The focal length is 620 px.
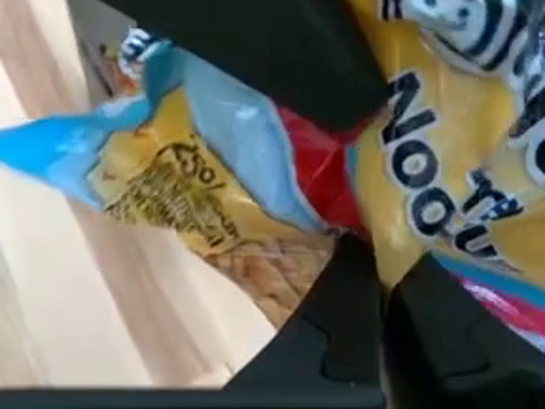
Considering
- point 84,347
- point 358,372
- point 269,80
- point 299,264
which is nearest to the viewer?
point 358,372

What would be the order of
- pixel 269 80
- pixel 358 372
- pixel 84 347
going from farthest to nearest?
pixel 84 347
pixel 269 80
pixel 358 372

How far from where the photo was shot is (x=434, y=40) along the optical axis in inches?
3.04

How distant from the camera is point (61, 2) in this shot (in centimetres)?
48.3

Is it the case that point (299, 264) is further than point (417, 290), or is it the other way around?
point (299, 264)

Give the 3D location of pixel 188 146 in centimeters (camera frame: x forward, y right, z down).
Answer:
(10.3, -1.4, -1.0)

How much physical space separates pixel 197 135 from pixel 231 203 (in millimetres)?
13

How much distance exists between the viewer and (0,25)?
1.504 ft

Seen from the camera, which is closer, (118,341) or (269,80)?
(269,80)

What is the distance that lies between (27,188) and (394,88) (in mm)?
348

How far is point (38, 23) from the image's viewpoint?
46.8 cm

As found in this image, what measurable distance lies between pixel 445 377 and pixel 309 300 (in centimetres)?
2.3

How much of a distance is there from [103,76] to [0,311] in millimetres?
153

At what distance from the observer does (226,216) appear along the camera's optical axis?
105 mm

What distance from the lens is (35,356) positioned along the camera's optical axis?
336mm

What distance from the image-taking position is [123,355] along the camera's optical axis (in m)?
0.345

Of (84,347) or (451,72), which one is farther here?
(84,347)

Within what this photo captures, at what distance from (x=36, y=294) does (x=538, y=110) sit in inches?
12.59

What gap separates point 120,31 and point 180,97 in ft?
1.031

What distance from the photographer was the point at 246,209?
0.102m

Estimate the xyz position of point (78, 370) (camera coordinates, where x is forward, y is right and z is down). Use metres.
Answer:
(0.337, -0.101, 0.086)

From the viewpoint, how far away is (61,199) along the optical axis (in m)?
0.389

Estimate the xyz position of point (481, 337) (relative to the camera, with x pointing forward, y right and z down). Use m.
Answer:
(0.069, 0.024, 0.015)
